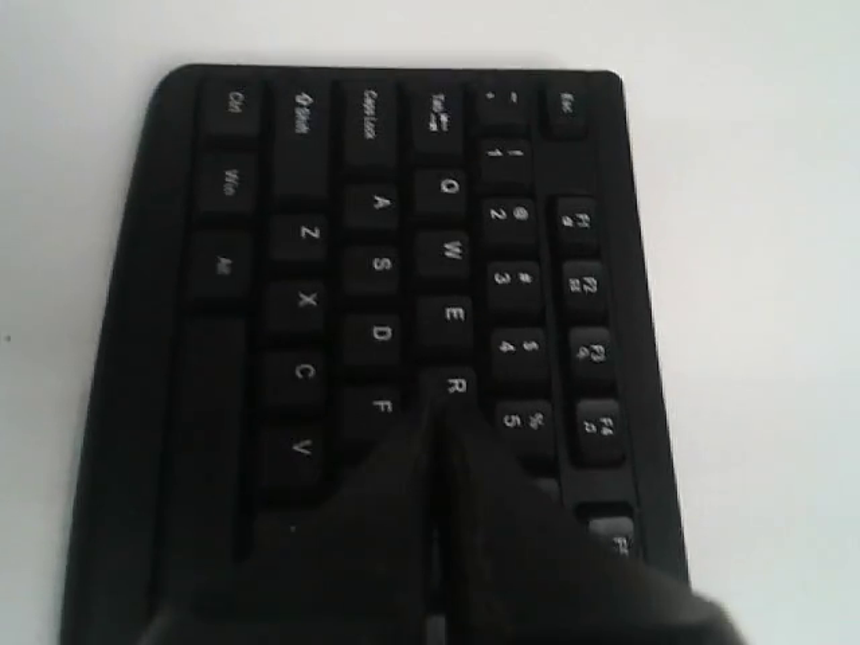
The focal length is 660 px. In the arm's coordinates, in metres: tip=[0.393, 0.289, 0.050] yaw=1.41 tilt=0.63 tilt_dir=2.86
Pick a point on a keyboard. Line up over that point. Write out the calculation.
Keyboard: pixel (351, 242)
Spot straight below the gripper: (408, 481)
Offset right in the picture ~ -0.018 m
Offset up in the picture ~ 0.062 m
Picture right, in the arm's axes = (cos(yaw), sin(yaw)) = (cos(1.41), sin(1.41)) = (0.160, 0.987)
Picture up, in the arm's axes = (-sin(yaw), cos(yaw)) = (-0.987, 0.160)
Move = offset right * picture right + offset up * picture up = -0.018 * (0.160, 0.987) + 0.062 * (-0.987, 0.160) = (-0.064, -0.008) m
Target = tip + move = (0.393, 0.289) + (-0.064, -0.008) = (0.329, 0.281) m
Length of the move = sqrt((-0.064)**2 + (-0.008)**2) = 0.064 m
Lined up before moving (within 0.02 m)? 0.064 >= 0.02, so no
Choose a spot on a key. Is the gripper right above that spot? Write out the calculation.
Key: pixel (368, 101)
Spot straight below the gripper: (408, 481)
Offset right in the picture ~ -0.015 m
Offset up in the picture ~ 0.104 m
Picture right, in the arm's axes = (cos(yaw), sin(yaw)) = (cos(1.41), sin(1.41)) = (0.160, 0.987)
Picture up, in the arm's axes = (-sin(yaw), cos(yaw)) = (-0.987, 0.160)
Move = offset right * picture right + offset up * picture up = -0.015 * (0.160, 0.987) + 0.104 * (-0.987, 0.160) = (-0.105, 0.002) m
Target = tip + move = (0.393, 0.289) + (-0.105, 0.002) = (0.288, 0.291) m
Length of the move = sqrt((-0.105)**2 + 0.002**2) = 0.105 m
Lined up (within 0.02 m)? 0.105 >= 0.02, so no
